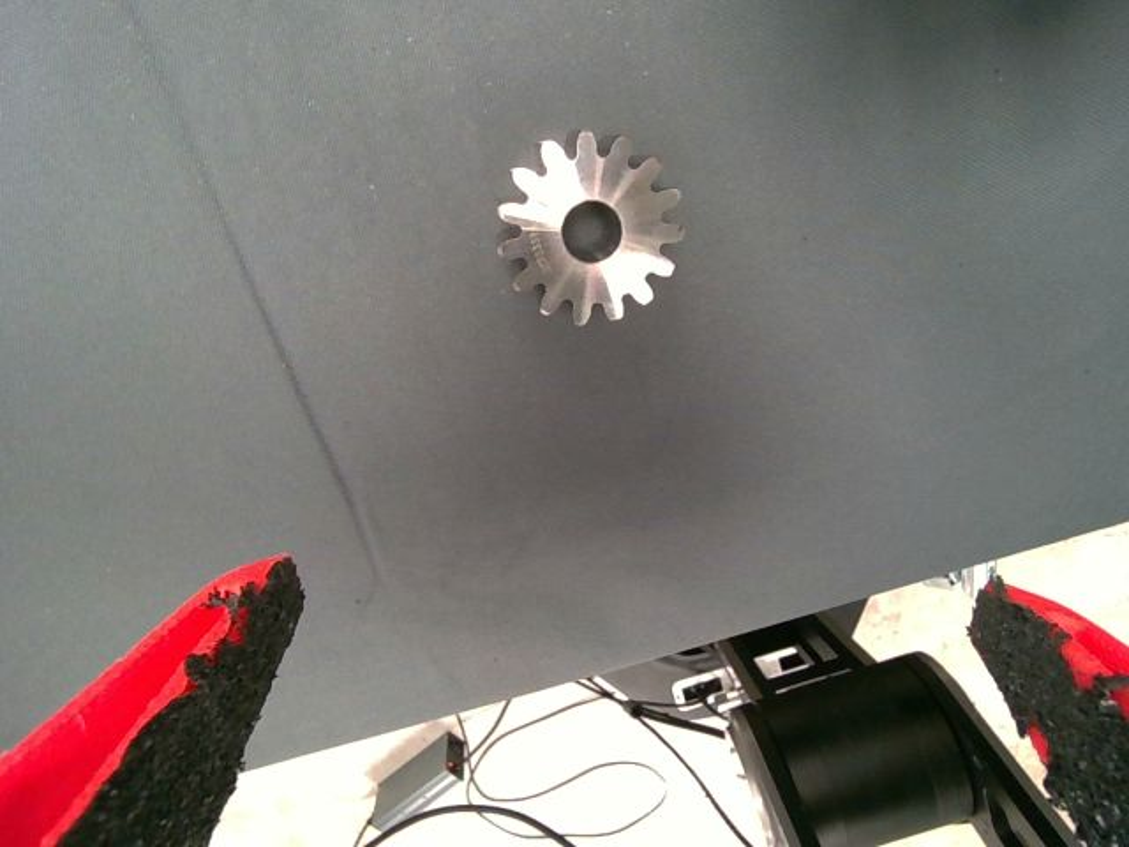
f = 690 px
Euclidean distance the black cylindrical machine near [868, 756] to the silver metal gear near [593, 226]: 50.5 cm
